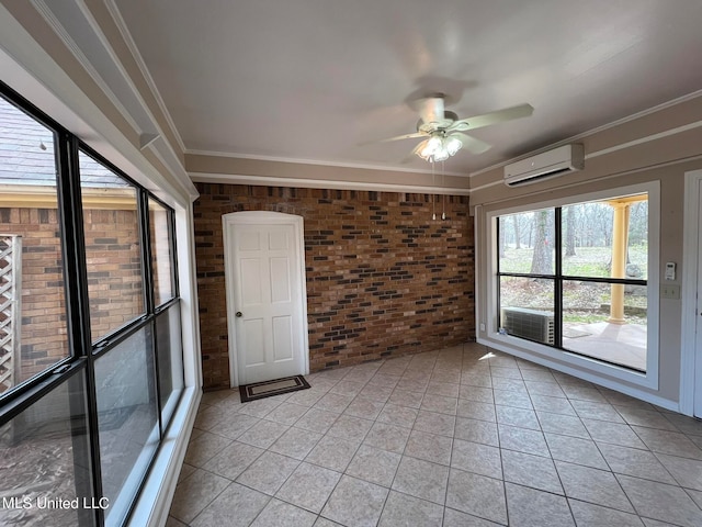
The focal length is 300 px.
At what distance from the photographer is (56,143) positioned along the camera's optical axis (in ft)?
3.58

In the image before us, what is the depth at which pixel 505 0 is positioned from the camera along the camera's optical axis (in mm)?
1387

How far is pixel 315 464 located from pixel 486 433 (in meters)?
1.41

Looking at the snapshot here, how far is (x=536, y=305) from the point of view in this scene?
400 cm

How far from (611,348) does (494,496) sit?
97.5 inches

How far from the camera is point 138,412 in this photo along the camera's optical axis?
183 cm

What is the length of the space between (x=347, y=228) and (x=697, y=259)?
10.8 ft

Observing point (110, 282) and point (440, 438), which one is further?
point (440, 438)

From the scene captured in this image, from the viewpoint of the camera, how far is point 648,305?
2.80 metres

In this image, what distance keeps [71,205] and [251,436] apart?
2181mm

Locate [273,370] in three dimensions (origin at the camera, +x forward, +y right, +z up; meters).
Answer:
(3.67, -0.95, -1.31)

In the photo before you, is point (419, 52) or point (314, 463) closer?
point (419, 52)

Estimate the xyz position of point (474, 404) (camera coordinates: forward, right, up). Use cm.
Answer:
(291, 120, -137)

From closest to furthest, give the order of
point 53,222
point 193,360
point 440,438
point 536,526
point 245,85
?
point 53,222, point 536,526, point 245,85, point 440,438, point 193,360

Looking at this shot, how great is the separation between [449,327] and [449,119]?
10.6 feet

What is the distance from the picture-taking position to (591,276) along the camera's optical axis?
11.0ft

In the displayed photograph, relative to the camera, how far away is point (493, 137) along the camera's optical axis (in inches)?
122

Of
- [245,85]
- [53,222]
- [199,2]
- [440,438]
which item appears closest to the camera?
[53,222]

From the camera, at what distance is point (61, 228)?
112 cm

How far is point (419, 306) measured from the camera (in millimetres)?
4414

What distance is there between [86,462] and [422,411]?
2.46 metres

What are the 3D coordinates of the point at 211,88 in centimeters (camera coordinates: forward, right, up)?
(204, -95, 119)

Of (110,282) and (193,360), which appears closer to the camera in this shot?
(110,282)
